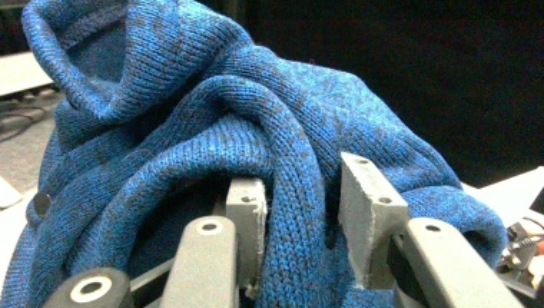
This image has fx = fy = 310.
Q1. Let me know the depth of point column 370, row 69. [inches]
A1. Approx. 43.5 in.

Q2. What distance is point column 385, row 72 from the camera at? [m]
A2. Approx. 1.067 m.

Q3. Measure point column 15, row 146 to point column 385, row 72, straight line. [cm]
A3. Approx. 149.0 cm.

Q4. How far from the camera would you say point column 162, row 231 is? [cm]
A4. Approx. 9.4 cm.

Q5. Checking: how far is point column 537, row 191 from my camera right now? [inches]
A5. Approx. 11.7 in.

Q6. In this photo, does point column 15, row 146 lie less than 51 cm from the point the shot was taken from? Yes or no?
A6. No.

